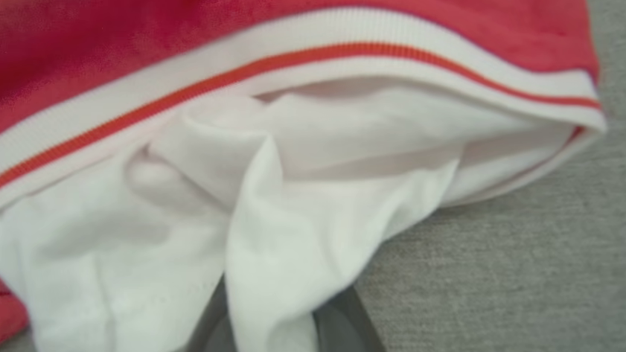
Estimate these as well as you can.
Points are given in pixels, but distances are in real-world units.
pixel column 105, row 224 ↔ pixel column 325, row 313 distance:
5.2 centimeters
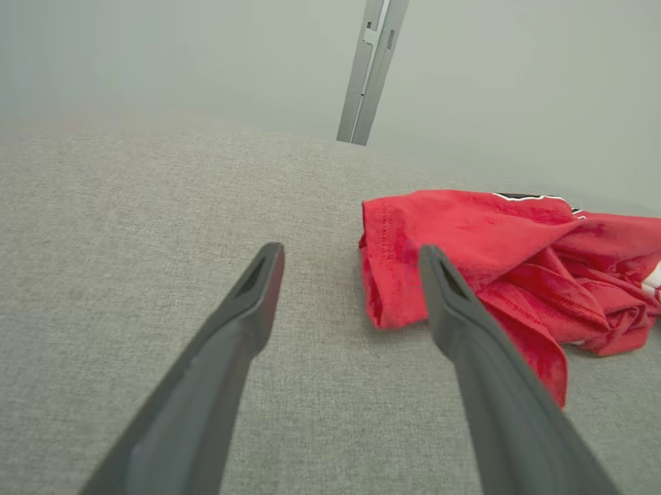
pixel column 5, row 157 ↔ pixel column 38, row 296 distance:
18.6 centimeters
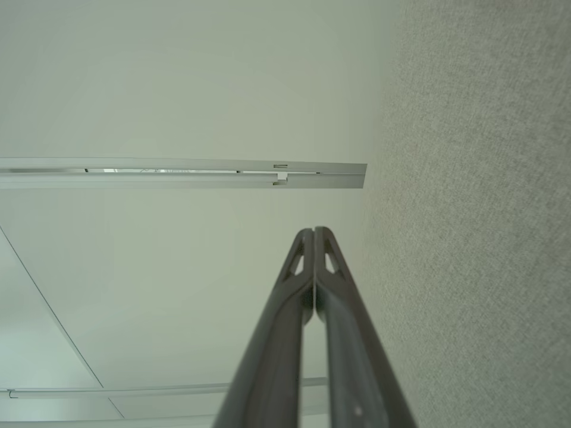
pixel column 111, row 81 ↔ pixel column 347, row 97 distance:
51.1 centimeters
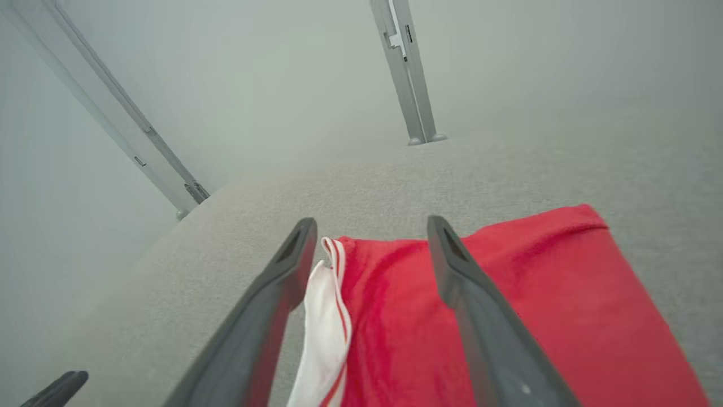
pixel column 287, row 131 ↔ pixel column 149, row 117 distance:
61.4 centimeters
